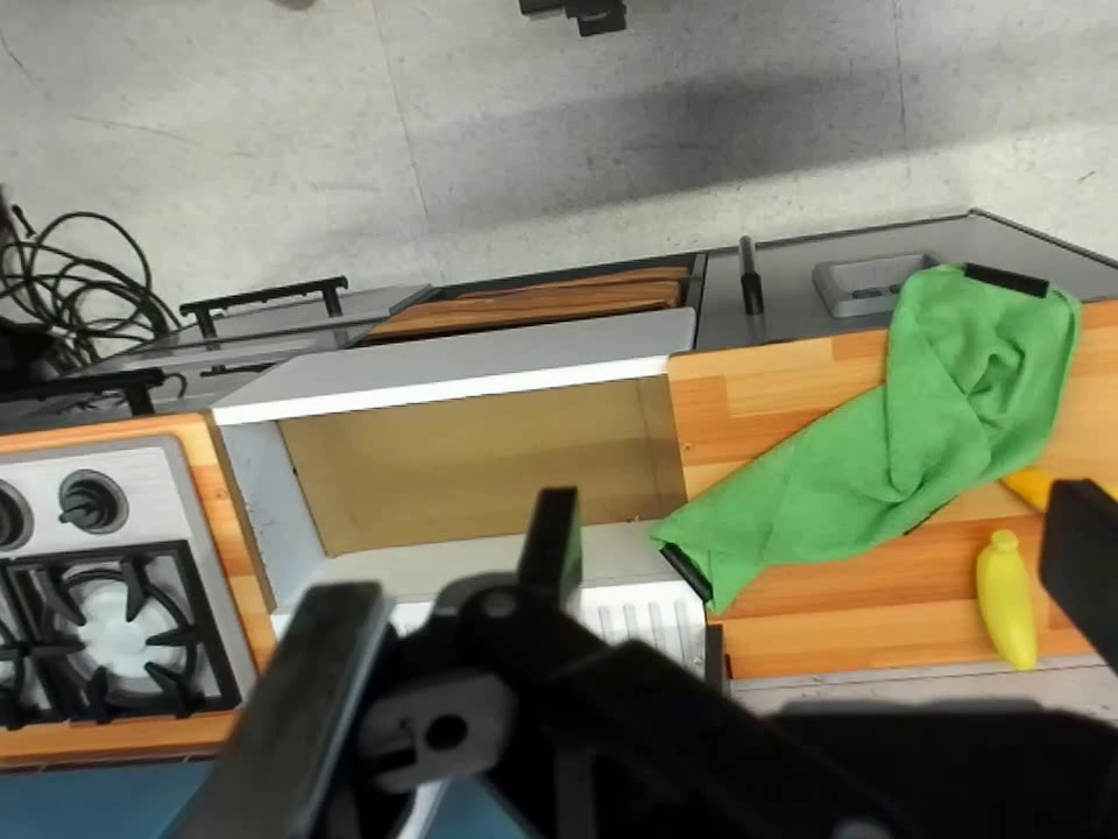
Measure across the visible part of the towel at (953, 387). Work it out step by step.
True size ≈ 24.0 cm
Opposite edges: (772, 565), (1055, 288)
Size in pixels = sqrt((1055 - 772)^2 + (565 - 288)^2) = 396 px
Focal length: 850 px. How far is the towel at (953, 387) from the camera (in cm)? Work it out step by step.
Depth = focal length * true size / size in pixels = 850 * 24.0 / 396 = 51.5 cm
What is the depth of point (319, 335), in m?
0.85
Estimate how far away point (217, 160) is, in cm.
109.0
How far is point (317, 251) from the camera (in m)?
1.12
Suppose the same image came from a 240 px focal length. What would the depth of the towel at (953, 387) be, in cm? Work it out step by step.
Depth = focal length * true size / size in pixels = 240 * 24.0 / 396 = 14.5 cm
